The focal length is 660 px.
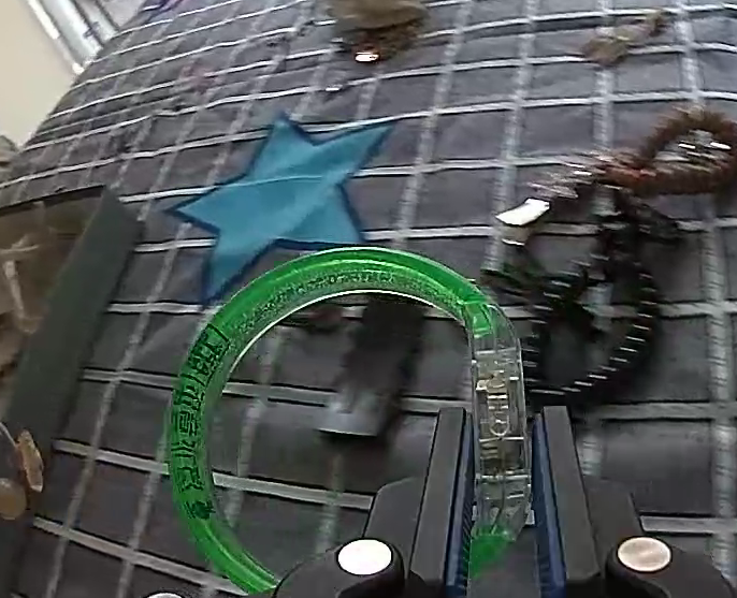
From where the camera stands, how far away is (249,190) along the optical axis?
0.345 m

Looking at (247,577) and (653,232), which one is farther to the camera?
(653,232)

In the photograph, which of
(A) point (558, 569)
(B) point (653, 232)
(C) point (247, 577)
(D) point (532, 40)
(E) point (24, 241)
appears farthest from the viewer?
(E) point (24, 241)

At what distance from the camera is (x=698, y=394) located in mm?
193

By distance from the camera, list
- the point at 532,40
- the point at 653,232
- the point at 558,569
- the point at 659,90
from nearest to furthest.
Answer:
the point at 558,569, the point at 653,232, the point at 659,90, the point at 532,40

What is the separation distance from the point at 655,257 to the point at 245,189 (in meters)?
0.214

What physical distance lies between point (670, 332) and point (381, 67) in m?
0.238

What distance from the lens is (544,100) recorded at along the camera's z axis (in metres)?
0.301

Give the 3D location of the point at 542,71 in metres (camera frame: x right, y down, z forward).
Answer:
(0.086, -0.117, 0.315)

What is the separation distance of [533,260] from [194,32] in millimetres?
398

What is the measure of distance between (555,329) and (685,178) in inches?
3.04

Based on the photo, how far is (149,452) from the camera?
0.268m

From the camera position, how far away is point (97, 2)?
126.5cm

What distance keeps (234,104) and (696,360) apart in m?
0.318

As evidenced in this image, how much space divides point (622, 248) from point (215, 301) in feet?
0.601

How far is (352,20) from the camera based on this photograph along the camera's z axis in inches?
15.50

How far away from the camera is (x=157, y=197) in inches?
14.84

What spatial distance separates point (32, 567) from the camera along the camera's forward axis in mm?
258

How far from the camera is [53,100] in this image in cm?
126.6

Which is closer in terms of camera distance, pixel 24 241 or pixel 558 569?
pixel 558 569

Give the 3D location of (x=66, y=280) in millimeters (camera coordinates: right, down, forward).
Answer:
(-153, -7, 308)

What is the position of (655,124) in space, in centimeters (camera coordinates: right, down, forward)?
(12.6, -7.8, 26.6)

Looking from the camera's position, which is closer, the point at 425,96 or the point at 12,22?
the point at 425,96
